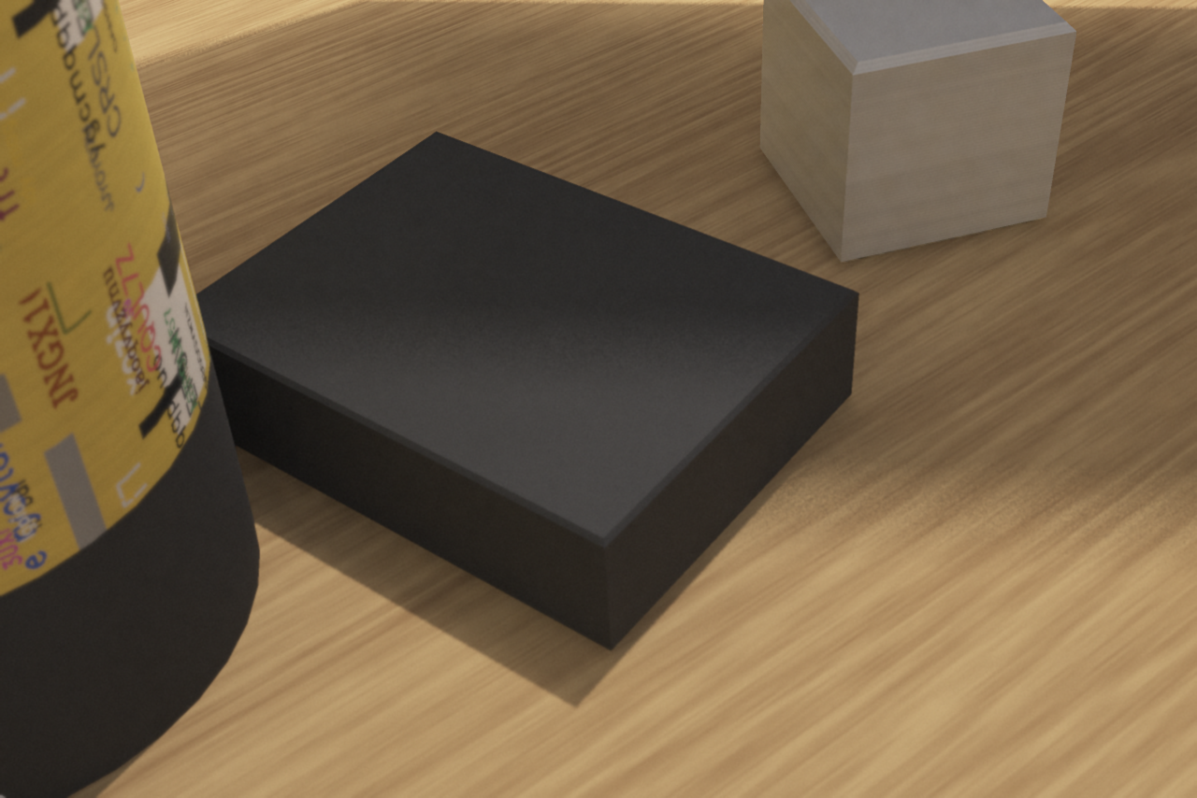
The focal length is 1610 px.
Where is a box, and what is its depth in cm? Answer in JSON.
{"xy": [527, 375], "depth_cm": 25.2}
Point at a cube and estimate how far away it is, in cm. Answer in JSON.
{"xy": [914, 115], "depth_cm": 29.0}
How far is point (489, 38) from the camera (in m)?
0.383
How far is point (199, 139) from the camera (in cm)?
35.4
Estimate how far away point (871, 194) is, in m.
0.299
